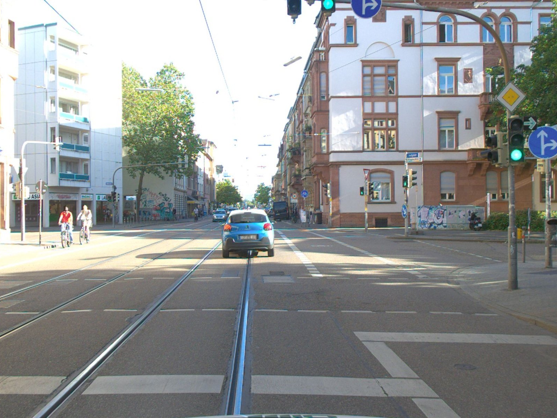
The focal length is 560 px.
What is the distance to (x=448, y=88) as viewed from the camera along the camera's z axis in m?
44.2

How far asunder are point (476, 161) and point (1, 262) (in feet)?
114

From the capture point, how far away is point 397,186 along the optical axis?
4394cm

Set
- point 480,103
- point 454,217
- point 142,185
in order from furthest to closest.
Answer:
1. point 142,185
2. point 480,103
3. point 454,217

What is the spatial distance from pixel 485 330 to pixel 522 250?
14.8 m

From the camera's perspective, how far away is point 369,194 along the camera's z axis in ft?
144

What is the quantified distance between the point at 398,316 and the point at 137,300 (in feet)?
14.3

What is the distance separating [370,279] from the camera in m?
12.7

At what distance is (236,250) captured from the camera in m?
17.9

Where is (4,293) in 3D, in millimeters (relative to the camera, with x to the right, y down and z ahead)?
(-5247, 1538, 10633)

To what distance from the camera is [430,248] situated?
71.4ft

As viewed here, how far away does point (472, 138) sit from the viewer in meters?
43.5

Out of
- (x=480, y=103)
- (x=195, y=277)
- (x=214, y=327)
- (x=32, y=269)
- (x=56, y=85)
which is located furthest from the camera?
(x=56, y=85)

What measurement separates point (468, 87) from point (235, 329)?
4100cm

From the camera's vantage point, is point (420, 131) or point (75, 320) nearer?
point (75, 320)

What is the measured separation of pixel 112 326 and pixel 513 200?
41930 mm

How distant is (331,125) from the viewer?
4384 centimetres

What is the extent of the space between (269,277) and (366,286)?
2460 millimetres

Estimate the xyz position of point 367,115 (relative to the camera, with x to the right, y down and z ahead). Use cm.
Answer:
(693, -694, 4384)

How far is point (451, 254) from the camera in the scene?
1923cm

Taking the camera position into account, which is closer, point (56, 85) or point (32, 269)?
point (32, 269)

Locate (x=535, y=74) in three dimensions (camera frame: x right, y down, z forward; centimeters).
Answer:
(1534, -768, 3399)

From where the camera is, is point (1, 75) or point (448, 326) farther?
point (1, 75)
